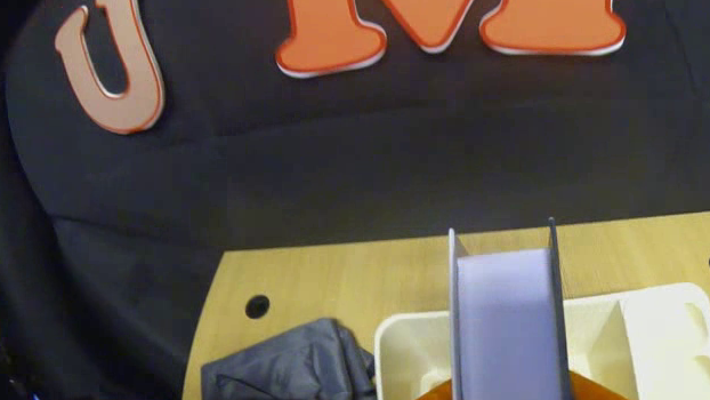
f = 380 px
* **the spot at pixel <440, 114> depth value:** 41 cm.
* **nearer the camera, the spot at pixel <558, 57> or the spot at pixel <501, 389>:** The spot at pixel <501, 389>.
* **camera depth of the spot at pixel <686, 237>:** 44 cm.
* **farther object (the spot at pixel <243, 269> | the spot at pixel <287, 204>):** The spot at pixel <243, 269>.
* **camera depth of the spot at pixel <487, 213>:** 54 cm.
